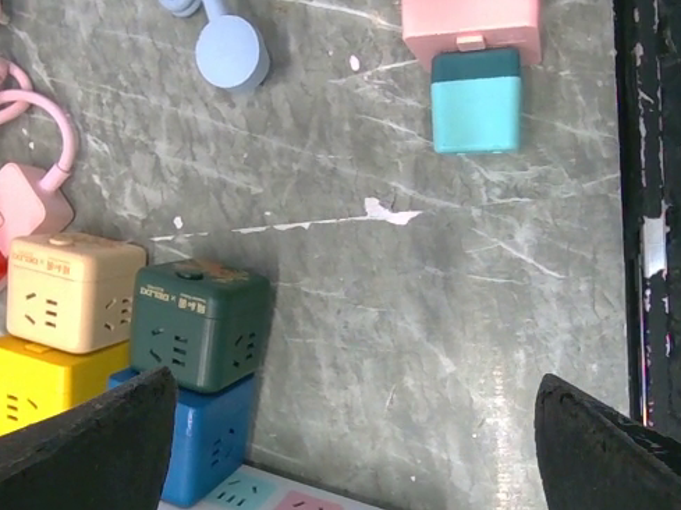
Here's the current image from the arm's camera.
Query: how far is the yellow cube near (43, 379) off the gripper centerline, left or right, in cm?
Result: Left 17.9 centimeters
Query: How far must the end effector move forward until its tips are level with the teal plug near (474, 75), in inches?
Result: Approx. 6.9 inches
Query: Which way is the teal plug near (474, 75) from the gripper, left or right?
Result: Right
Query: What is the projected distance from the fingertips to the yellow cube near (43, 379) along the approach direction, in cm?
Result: Approx. 9.6 centimeters
